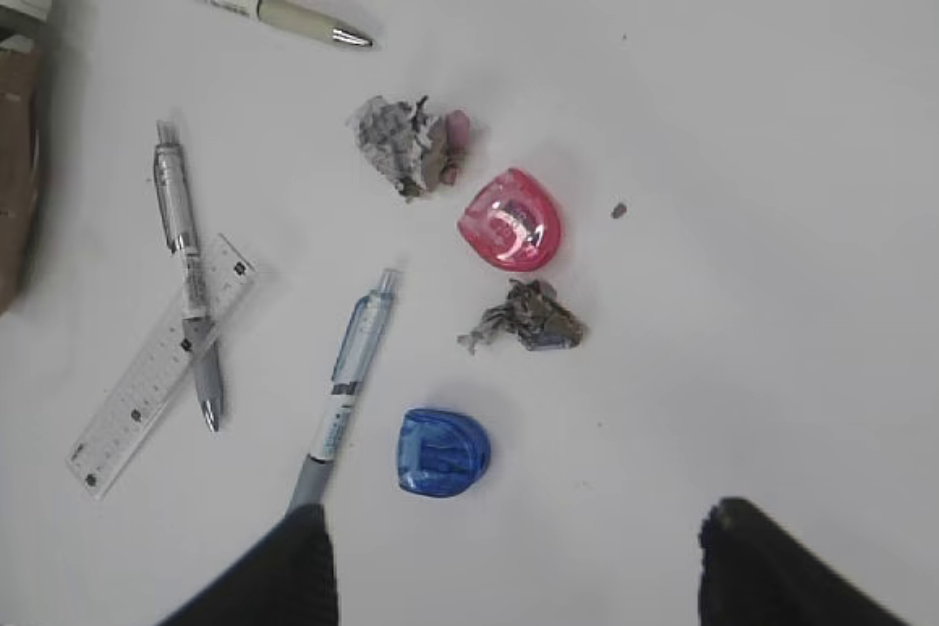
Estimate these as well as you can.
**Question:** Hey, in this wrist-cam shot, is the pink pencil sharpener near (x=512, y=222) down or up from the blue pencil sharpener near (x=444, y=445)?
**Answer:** up

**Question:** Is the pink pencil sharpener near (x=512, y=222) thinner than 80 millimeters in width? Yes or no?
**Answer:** yes

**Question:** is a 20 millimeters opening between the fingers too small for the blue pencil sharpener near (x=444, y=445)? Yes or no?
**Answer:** yes

